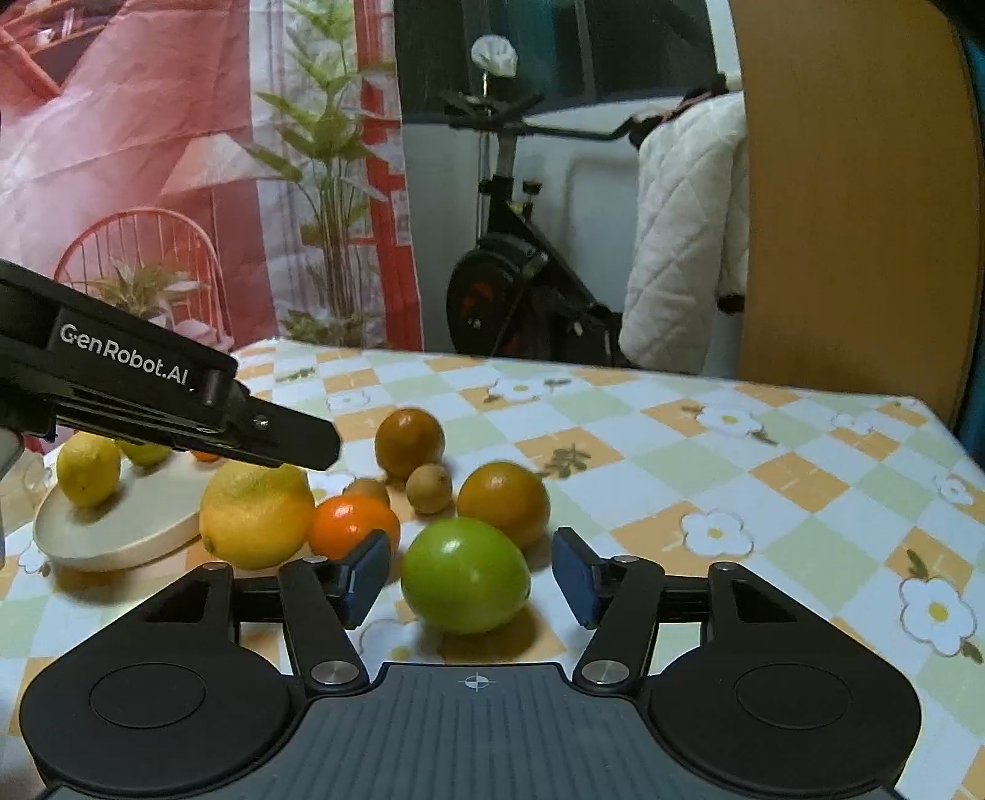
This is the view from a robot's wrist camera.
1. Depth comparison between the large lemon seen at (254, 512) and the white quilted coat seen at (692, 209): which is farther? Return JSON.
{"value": "white quilted coat"}
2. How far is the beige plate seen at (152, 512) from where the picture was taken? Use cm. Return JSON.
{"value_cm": 25.2}
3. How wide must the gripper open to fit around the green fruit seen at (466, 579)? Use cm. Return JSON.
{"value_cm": 4.8}
